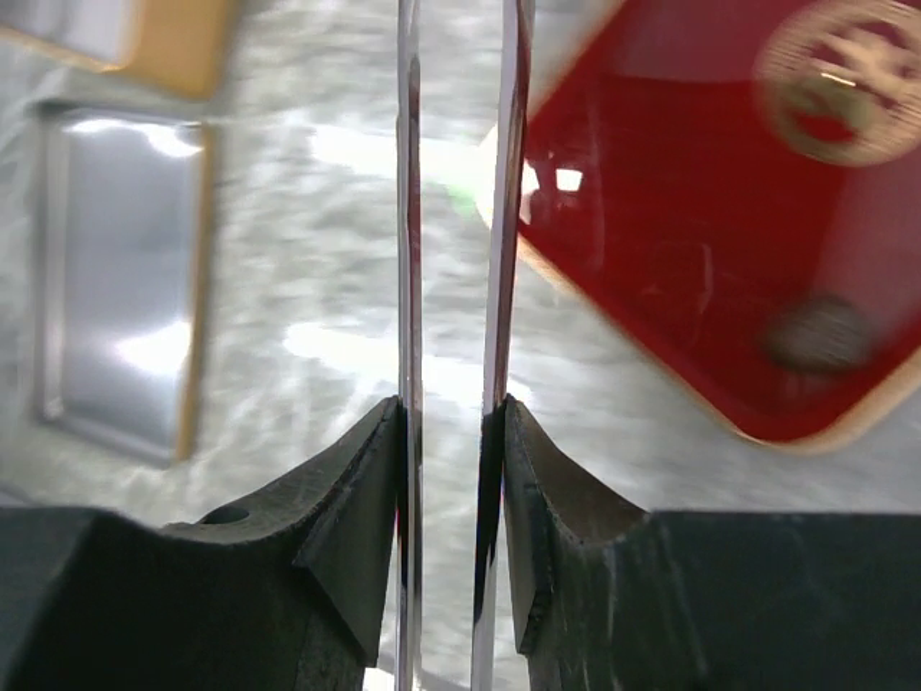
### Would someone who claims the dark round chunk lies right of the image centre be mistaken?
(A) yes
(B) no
(B)

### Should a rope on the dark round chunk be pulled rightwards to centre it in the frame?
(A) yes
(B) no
(B)

